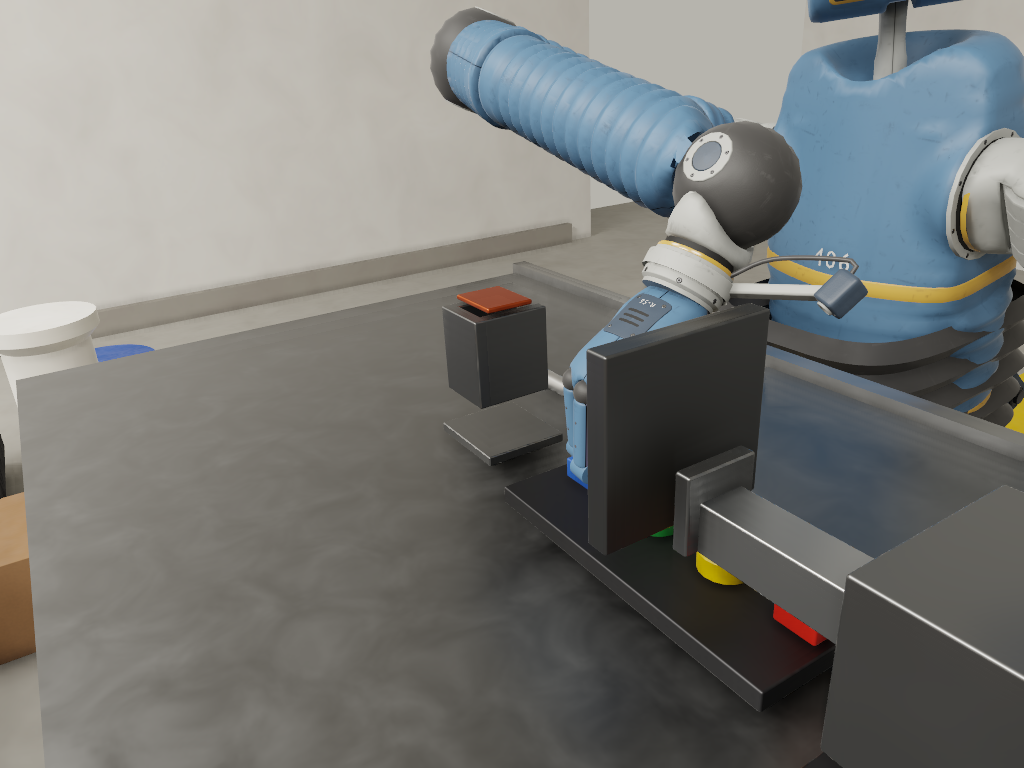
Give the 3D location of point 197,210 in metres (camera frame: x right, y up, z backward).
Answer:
(-1.655, 0.913, -4.048)

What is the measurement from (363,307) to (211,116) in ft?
10.662

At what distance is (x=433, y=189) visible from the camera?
15.509 feet

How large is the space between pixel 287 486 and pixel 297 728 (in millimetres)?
299

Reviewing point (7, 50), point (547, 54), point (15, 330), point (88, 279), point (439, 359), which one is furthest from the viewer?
point (88, 279)

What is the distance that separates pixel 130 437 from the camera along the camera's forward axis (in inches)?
33.18

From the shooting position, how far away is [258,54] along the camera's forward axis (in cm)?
396.9

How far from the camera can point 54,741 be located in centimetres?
46.4

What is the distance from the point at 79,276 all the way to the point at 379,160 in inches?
67.39

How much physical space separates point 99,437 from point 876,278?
96.7 centimetres

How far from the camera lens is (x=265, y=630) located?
54.6cm

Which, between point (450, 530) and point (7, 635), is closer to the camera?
point (450, 530)

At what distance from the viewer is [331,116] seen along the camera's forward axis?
4263 millimetres

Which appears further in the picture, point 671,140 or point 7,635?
point 7,635

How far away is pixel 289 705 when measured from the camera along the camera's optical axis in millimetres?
481

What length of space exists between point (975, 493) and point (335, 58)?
420.4 cm

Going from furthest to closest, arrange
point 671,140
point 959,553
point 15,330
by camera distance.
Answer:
point 15,330
point 671,140
point 959,553

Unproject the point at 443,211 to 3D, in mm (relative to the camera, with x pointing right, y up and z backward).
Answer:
(-428, 1079, -4810)

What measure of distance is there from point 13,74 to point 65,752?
3941mm

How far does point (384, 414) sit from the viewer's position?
86.5cm

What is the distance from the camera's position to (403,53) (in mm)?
4366

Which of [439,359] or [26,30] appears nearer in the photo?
[439,359]

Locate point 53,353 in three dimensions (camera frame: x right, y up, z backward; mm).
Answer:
(-1529, 102, -2566)
